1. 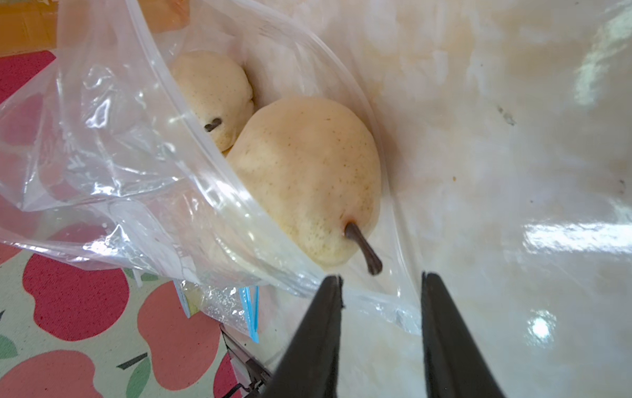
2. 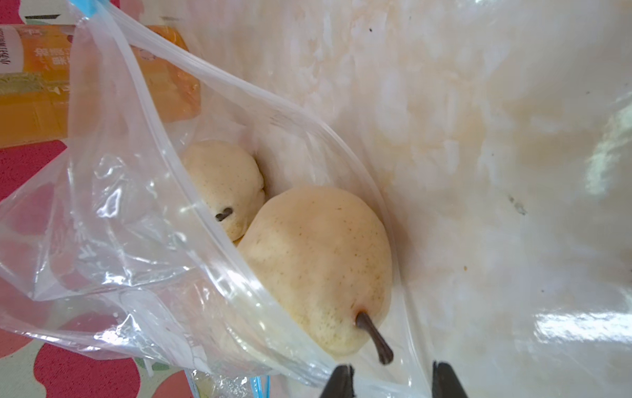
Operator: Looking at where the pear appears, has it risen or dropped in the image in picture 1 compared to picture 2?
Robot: Risen
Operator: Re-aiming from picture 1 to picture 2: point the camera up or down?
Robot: Up
